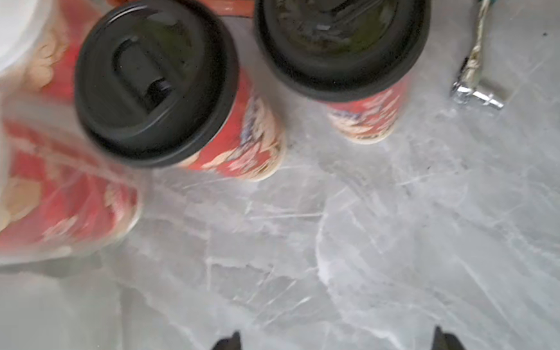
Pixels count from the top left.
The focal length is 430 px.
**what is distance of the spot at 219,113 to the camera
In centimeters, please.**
~22 cm.

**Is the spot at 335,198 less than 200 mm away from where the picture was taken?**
No.

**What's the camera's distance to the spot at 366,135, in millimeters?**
~327 mm.

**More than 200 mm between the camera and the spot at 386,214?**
Yes.

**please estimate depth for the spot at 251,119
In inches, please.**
~11 in.

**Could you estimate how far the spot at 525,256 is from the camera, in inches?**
~13 in.

